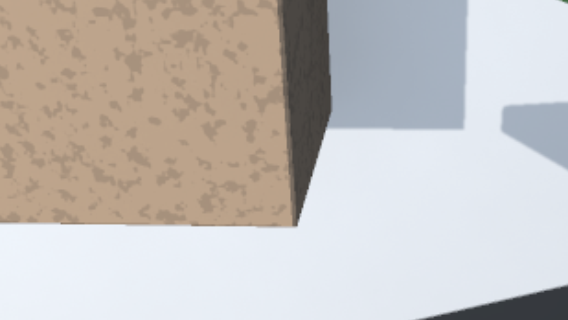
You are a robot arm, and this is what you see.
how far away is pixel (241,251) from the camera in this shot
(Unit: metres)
About 0.270 m.

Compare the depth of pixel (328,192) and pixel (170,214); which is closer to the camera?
Pixel (170,214).

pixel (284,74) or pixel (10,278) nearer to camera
Pixel (284,74).

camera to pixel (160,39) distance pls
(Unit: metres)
About 0.167 m.

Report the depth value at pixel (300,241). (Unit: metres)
About 0.265 m.

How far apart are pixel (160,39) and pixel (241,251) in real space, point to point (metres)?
About 0.117 m.

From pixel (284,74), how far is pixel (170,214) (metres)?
About 0.042 m.

